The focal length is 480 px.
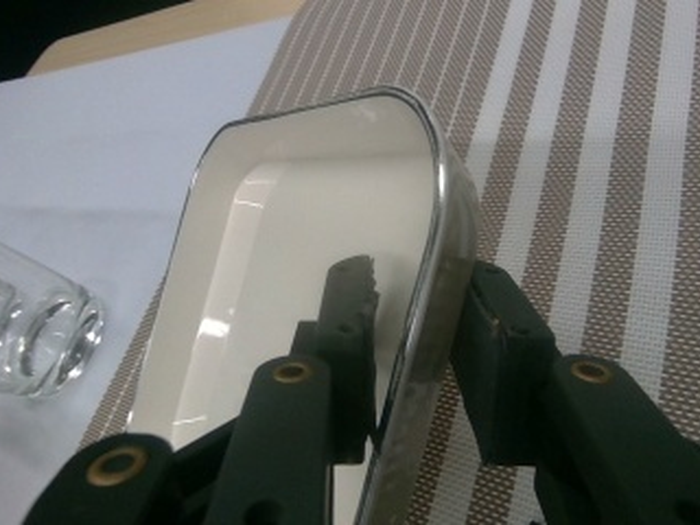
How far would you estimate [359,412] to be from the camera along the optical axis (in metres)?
0.08

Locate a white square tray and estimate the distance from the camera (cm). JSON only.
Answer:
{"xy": [289, 252], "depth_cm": 17.9}

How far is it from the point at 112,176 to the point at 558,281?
0.30 meters

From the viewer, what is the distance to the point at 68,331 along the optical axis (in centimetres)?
24.6

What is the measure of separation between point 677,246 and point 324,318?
12.6cm

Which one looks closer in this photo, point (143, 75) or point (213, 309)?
point (213, 309)

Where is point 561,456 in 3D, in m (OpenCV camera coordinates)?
(0.031, 0.028, 0.068)

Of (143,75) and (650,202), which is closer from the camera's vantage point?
(650,202)

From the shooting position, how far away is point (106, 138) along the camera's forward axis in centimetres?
37.0

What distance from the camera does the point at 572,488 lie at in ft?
0.21

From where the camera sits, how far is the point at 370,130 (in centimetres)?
15.0

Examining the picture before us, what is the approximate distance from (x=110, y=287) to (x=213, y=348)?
0.395ft

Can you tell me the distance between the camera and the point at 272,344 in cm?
17.4

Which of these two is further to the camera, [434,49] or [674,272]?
[434,49]

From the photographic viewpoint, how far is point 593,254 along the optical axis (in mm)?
157

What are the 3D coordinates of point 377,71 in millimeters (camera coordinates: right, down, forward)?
(15, -104, 257)

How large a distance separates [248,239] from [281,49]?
0.17 meters

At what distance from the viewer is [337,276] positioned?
0.10m
